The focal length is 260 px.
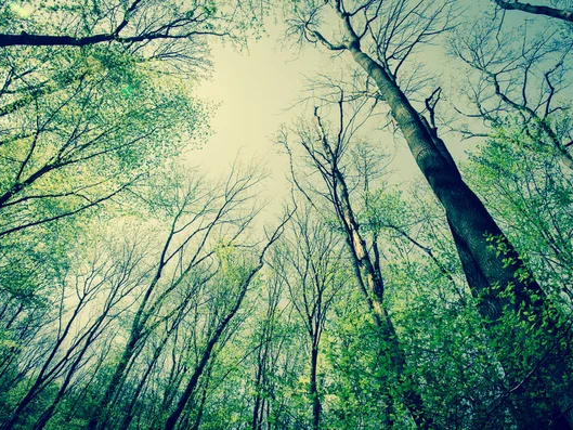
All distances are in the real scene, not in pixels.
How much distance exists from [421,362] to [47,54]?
12.0m

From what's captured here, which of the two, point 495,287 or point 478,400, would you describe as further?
point 495,287

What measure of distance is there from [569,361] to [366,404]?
1.90 metres

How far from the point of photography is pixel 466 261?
3.38 meters

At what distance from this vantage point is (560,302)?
288 centimetres

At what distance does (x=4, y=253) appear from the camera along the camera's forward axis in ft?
27.3

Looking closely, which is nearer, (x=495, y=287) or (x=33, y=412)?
(x=495, y=287)

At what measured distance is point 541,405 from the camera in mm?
2101

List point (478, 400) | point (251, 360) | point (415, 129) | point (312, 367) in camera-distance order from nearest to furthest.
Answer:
point (478, 400) → point (415, 129) → point (312, 367) → point (251, 360)

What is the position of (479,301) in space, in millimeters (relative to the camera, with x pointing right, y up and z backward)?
(2169, -974, -2872)

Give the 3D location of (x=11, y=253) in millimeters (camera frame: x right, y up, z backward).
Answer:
(-10364, -1479, -10114)

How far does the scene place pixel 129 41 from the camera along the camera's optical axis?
27.6 ft

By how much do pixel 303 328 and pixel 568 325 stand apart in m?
12.3

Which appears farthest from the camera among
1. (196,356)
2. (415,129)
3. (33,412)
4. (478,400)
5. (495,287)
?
(33,412)

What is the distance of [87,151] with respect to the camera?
840 cm

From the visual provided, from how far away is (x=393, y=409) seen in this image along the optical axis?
2.90 m

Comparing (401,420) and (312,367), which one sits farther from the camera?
(312,367)

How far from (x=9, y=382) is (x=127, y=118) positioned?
28.7m

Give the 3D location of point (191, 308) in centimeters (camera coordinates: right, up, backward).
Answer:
(-440, -434, -1224)

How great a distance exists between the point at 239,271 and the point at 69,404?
19502 millimetres

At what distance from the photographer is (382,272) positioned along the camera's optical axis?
1131 centimetres

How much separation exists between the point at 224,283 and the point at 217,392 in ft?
18.5

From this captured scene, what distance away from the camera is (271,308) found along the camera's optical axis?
12.4 m
